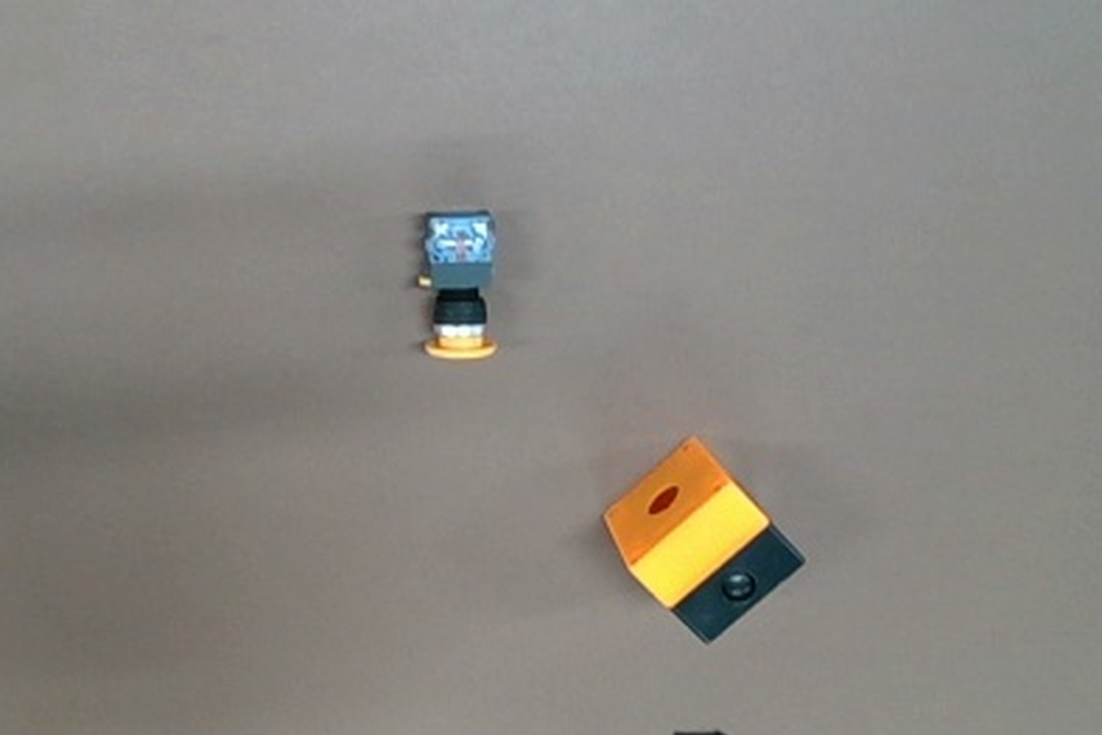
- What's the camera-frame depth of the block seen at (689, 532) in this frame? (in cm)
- Around 56.5 cm.
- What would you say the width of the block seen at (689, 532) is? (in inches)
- 3.7 in or so.
